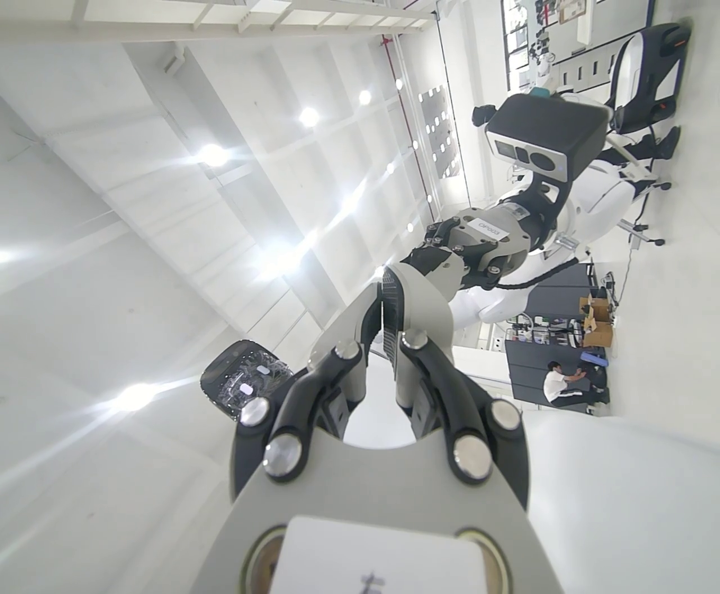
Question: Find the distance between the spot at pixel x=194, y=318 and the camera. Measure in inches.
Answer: roughly 165.2 inches

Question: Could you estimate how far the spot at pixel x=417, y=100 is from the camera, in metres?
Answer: roughly 6.963 metres

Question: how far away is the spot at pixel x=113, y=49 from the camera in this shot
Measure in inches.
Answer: roughly 118.3 inches

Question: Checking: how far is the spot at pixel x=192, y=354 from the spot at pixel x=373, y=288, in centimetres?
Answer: roughly 524.0 centimetres

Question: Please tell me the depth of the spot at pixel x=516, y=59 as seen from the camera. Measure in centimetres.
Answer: roughly 545.9 centimetres

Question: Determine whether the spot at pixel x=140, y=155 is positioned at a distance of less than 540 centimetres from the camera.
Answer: yes

